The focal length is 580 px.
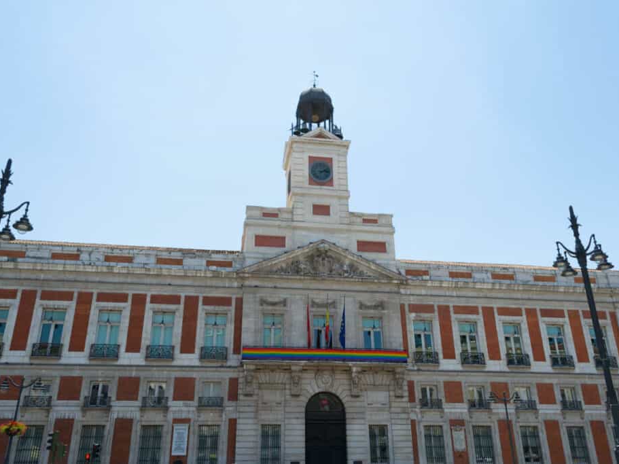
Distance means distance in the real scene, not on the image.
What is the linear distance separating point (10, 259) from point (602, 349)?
1068 inches

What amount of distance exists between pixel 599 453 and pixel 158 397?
23.1 meters

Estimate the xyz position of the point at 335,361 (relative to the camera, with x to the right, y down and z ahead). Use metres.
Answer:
(1.35, 6.55, 29.37)

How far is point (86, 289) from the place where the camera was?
29920 mm

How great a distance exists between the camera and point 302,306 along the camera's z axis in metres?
31.0

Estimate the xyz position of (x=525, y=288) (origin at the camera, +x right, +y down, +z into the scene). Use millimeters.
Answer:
(12604, 3288, 33668)

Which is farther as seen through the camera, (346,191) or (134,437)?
(346,191)

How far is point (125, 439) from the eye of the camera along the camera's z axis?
89.7 feet

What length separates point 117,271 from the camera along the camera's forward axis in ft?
99.5

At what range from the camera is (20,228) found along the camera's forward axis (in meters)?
16.2

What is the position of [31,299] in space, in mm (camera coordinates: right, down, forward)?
(-13975, 3417, 29202)

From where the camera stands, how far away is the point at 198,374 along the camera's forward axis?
29.1 meters

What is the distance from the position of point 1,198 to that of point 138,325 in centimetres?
1506

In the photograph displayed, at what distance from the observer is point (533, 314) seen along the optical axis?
3338 centimetres

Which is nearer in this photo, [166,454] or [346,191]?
[166,454]

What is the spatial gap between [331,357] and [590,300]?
14850 mm

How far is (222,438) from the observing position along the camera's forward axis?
28013 mm

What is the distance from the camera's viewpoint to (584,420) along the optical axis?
3111cm

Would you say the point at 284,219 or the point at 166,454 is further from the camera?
the point at 284,219

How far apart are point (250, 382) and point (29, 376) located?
34.4 feet

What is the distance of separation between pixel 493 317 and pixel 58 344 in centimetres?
2328
